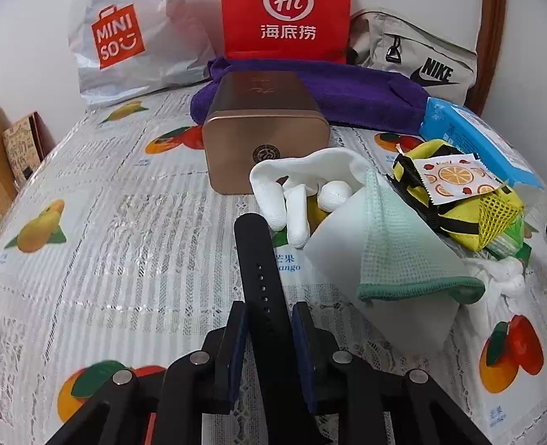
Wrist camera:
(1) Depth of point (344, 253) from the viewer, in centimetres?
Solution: 10.8
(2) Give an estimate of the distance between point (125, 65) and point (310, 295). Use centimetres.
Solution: 41.3
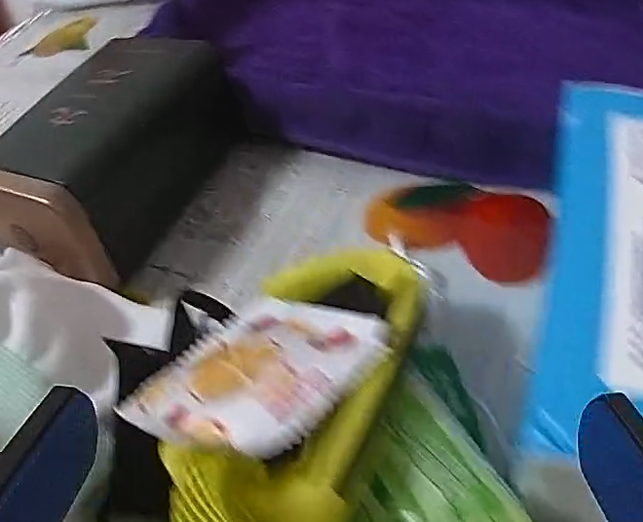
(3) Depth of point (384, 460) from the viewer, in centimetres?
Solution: 14.9
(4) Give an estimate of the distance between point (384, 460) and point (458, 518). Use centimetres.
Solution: 2.5
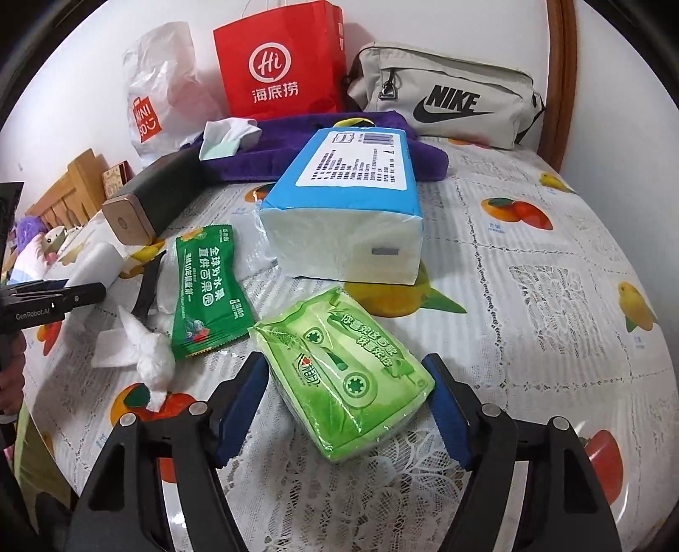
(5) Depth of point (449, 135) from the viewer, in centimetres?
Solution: 37.2
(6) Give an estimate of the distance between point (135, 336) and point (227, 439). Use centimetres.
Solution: 11.7
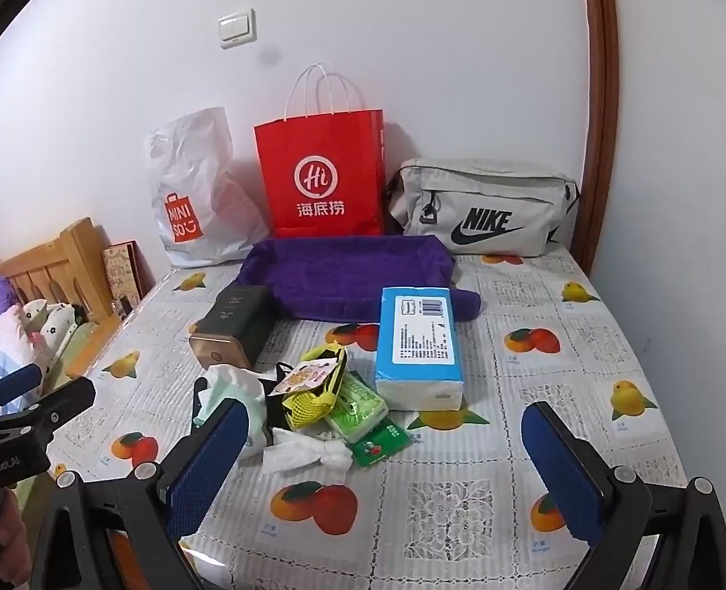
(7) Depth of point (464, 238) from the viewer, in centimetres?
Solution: 58.8
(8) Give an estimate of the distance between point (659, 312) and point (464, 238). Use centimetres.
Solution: 41.4
